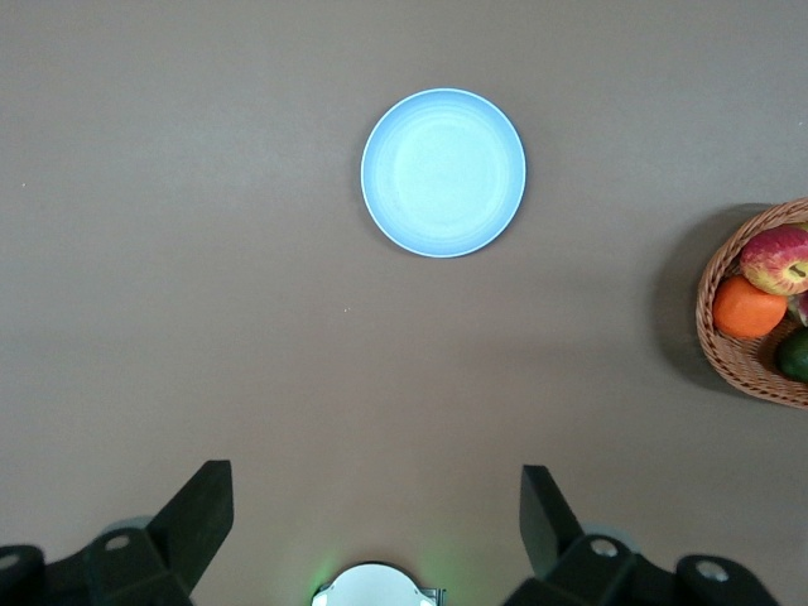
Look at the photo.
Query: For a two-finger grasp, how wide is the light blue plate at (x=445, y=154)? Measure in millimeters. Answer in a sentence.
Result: To fit around the light blue plate at (x=445, y=154), the fingers should spread 197 mm.
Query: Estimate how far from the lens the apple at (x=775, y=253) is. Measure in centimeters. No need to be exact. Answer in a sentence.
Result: The apple at (x=775, y=253) appears at a camera distance of 51 cm.
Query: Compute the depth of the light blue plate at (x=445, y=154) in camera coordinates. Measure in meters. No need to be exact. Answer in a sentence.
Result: The distance from the camera to the light blue plate at (x=445, y=154) is 0.60 m.
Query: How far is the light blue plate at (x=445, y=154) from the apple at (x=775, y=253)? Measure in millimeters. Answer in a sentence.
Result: The light blue plate at (x=445, y=154) and the apple at (x=775, y=253) sit about 376 mm from each other.
